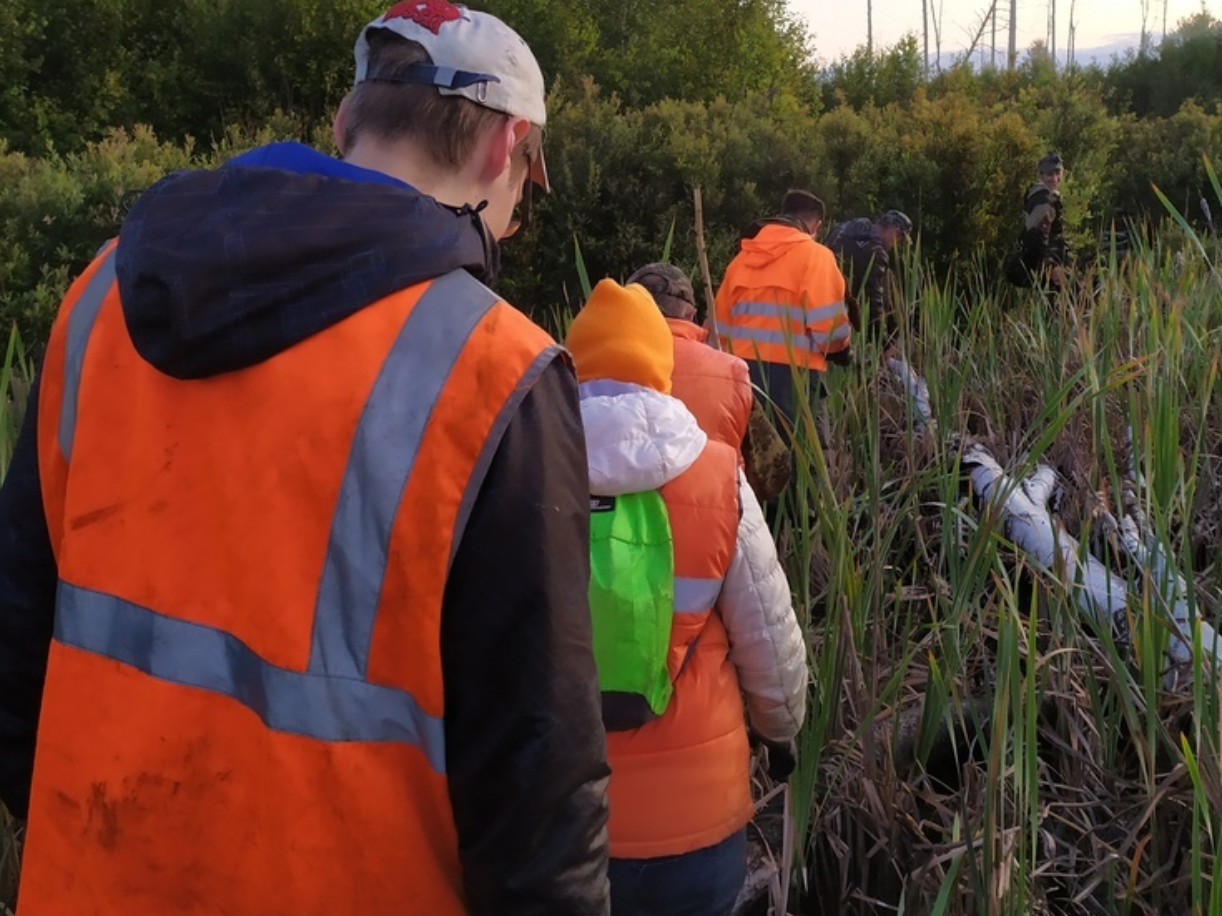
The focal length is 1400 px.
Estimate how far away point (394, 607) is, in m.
1.24
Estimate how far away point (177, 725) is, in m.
1.29
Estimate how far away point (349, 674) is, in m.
1.25
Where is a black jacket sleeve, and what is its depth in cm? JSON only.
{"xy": [534, 748], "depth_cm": 126.0}
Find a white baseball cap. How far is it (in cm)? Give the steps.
Location: (466, 62)
Opposite edges: (383, 12), (544, 110)
Apparent span = √((544 − 383)² + (110 − 12)²) = 188 px
True span ≈ 19.1 cm
Depth = focal length × true span ÷ apparent span = 1400 × 19.1 ÷ 188 = 142.2 cm
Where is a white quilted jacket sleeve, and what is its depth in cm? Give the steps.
Location: (763, 627)
Opposite edges: (740, 472), (780, 738)
Apparent span = √((780 − 740)² + (738 − 472)²) = 269 px
True span ≈ 37.6 cm
Depth = focal length × true span ÷ apparent span = 1400 × 37.6 ÷ 269 = 195.7 cm
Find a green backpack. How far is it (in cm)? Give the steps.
Location: (630, 605)
Opposite edges: (629, 491), (632, 727)
Apparent span = √((632 − 629)² + (727 − 491)²) = 236 px
True span ≈ 30.2 cm
Depth = focal length × true span ÷ apparent span = 1400 × 30.2 ÷ 236 = 179.2 cm
